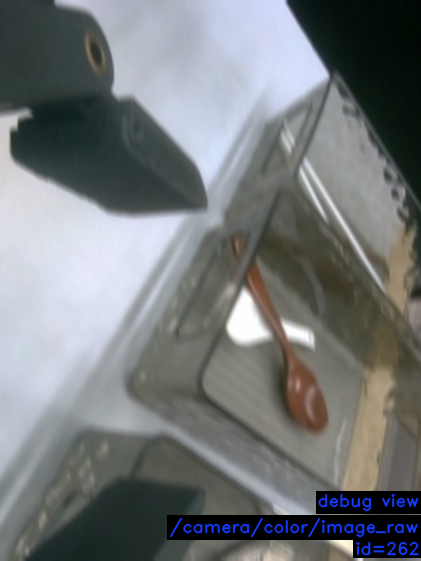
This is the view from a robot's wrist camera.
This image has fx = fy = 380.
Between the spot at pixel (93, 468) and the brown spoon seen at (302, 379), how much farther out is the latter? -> 13.8 centimetres
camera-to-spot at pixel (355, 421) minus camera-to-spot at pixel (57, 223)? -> 14.9 centimetres
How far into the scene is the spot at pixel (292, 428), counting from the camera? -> 32.0 centimetres
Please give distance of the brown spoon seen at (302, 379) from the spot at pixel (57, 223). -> 21.9 centimetres
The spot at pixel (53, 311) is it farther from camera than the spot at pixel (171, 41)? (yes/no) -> no
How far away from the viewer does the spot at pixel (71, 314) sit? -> 22.5 centimetres
